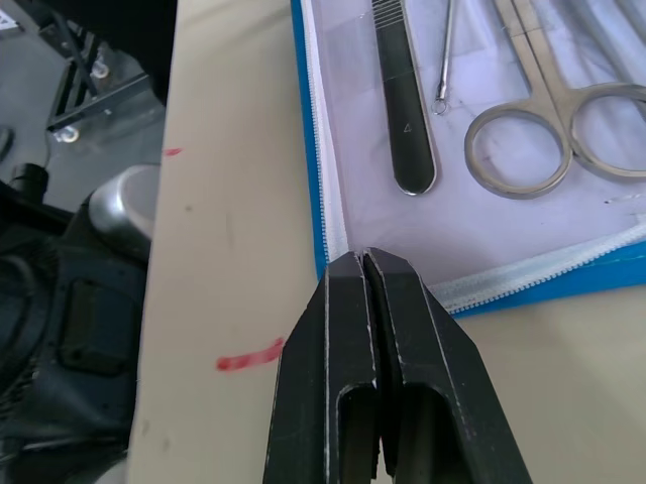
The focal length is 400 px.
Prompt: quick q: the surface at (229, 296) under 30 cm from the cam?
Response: yes

